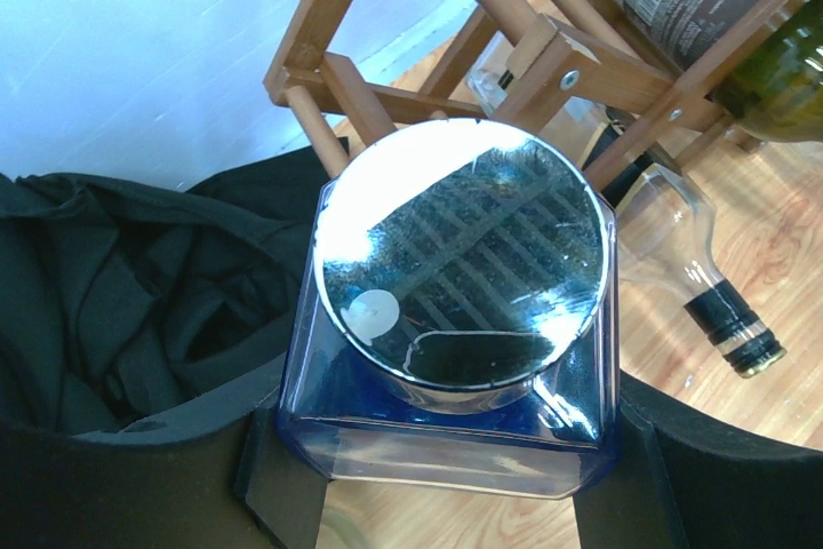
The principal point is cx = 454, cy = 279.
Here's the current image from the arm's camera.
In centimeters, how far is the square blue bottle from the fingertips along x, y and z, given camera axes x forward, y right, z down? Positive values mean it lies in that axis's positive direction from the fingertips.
-7.6, 0.0, -0.3
